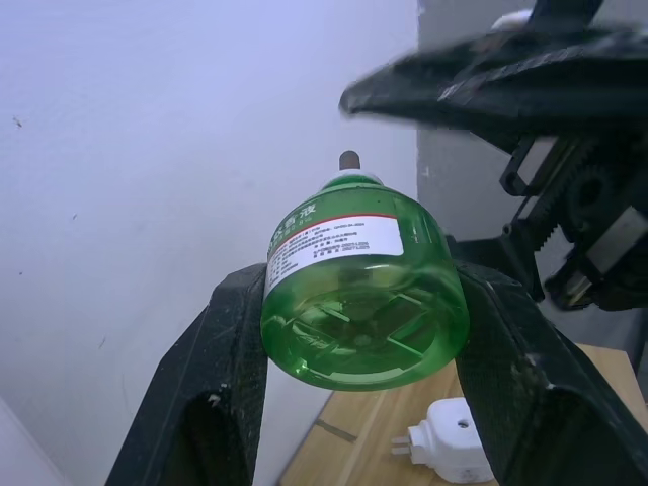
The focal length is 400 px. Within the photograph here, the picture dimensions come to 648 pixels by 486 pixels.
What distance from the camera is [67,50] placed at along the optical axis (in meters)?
0.18

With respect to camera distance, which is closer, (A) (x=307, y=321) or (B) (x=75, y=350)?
(A) (x=307, y=321)

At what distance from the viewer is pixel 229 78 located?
0.28 meters

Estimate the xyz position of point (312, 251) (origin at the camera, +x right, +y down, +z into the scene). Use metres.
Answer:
(-0.002, 0.002, 0.074)

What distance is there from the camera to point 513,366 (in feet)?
0.21

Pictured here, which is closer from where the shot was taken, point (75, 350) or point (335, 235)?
point (335, 235)

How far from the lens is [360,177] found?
9.3 centimetres

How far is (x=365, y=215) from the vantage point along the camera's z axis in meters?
0.08

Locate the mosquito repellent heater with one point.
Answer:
(450, 441)

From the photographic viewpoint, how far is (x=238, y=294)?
7.8cm

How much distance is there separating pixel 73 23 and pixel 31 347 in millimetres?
148

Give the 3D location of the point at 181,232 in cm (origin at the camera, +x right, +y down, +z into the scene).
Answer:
(-8.6, -0.5, 24.1)

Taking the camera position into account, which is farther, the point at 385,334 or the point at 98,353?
the point at 98,353

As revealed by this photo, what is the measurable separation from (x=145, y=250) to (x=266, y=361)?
0.529 ft

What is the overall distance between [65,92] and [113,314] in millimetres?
109

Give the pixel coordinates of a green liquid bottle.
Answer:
[362, 294]

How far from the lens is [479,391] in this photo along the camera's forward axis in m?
0.07

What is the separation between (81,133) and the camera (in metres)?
0.19

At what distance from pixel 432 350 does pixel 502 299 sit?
0.02 meters
